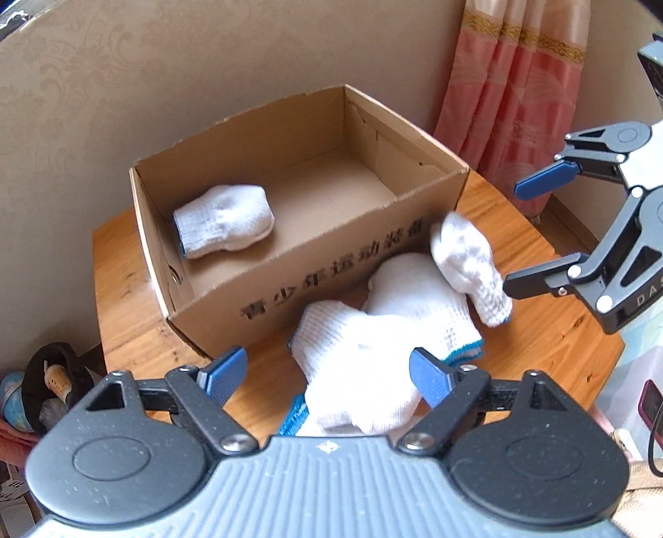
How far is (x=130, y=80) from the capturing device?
0.360 metres

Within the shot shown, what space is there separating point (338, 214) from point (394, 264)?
0.122m

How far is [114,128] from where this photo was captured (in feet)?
1.329

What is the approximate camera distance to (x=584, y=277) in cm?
10.7

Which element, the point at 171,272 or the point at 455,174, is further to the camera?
the point at 171,272

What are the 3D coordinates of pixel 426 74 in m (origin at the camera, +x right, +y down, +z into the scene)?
(0.283, -0.580, 0.707)

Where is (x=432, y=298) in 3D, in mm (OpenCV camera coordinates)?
(93, 18, 261)

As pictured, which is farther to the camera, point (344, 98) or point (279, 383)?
point (344, 98)

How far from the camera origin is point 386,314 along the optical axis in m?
0.254

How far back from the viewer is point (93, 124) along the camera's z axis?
37.2 cm

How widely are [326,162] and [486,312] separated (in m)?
0.298

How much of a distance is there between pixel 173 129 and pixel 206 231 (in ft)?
1.040

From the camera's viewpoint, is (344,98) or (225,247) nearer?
(225,247)

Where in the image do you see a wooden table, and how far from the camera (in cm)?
[124,289], 32.7 cm

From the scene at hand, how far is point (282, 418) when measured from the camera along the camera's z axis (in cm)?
25.5

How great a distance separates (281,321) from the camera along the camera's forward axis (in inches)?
11.37

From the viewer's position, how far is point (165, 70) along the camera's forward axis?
1.270 ft

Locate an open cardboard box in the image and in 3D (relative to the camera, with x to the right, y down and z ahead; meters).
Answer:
[315, 244], at (-0.009, -0.024, 0.225)

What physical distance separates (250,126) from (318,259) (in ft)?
0.706
